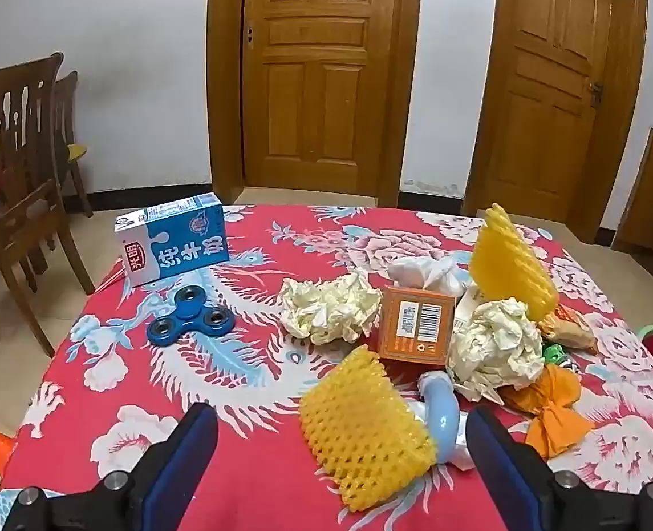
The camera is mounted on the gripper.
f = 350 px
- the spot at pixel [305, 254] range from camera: 36.5 cm
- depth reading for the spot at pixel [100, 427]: 18.1 cm
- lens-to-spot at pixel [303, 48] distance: 162.5 cm
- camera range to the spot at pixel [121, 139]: 166.4 cm
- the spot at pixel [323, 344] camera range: 25.6 cm
